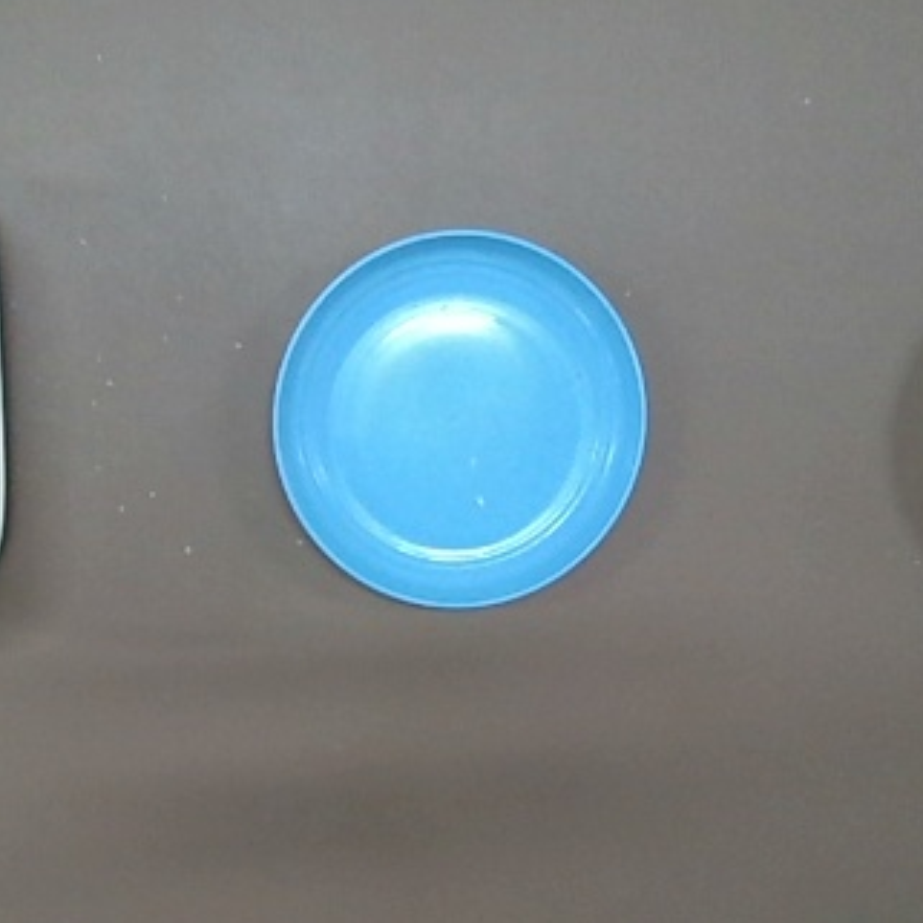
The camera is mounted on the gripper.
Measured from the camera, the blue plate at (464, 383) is 60 centimeters away.
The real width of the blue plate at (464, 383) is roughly 20 centimeters.
